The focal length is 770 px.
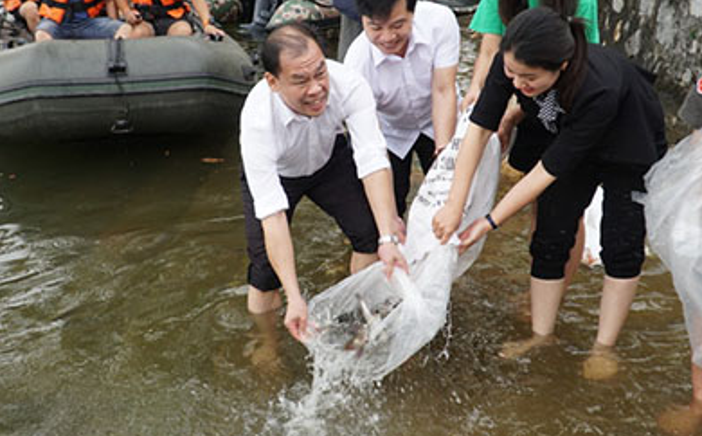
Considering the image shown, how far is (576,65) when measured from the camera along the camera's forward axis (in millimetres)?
2557

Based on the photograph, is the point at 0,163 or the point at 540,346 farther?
the point at 0,163

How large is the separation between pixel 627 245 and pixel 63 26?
16.9ft

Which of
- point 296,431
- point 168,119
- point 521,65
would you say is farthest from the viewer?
point 168,119

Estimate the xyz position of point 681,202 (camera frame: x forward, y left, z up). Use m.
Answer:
(2.50, -1.05, 0.05)

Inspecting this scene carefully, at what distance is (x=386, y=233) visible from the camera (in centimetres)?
304

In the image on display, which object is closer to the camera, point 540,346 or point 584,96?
point 584,96

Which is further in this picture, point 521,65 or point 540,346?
point 540,346

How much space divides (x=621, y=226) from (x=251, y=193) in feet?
4.55

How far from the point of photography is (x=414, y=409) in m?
3.07

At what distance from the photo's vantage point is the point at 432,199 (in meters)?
3.13

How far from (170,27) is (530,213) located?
3.71 meters

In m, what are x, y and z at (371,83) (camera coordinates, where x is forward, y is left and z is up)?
(3.41, -0.09, 0.60)

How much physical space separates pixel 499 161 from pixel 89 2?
14.9ft

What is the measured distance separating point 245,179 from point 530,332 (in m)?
1.47

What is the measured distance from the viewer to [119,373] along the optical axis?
3.37 metres

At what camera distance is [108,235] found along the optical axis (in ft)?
16.1

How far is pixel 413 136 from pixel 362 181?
0.47 metres

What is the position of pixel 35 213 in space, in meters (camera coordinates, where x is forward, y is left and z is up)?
(5.28, 2.19, 0.03)

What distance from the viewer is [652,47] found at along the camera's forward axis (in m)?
5.96

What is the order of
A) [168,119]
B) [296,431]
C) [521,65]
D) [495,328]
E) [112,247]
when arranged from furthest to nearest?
[168,119]
[112,247]
[495,328]
[296,431]
[521,65]

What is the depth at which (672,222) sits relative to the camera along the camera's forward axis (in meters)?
2.51

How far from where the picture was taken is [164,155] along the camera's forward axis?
20.9 feet
